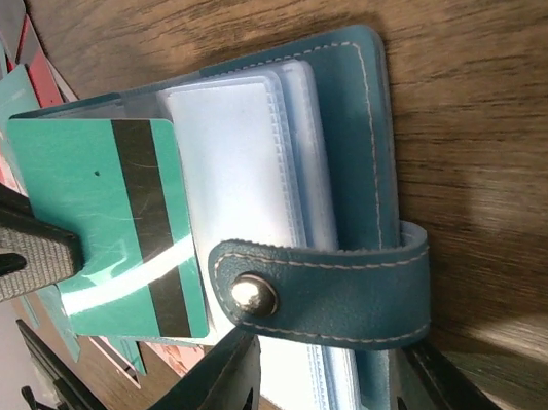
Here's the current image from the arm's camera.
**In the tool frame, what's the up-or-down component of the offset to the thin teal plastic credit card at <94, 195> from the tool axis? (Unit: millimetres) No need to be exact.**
up: 19 millimetres

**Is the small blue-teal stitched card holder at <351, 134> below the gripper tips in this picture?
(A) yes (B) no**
(B) no

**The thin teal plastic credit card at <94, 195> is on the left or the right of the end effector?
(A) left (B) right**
(A) left

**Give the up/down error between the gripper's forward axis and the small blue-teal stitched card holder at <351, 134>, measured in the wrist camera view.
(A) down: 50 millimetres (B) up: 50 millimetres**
(B) up: 50 millimetres

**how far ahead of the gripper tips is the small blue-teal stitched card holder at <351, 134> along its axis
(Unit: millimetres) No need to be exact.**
8 millimetres

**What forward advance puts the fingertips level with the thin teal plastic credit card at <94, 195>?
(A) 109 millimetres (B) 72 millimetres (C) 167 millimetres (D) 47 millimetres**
(D) 47 millimetres

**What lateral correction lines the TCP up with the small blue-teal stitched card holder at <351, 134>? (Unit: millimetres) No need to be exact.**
right: 5 millimetres

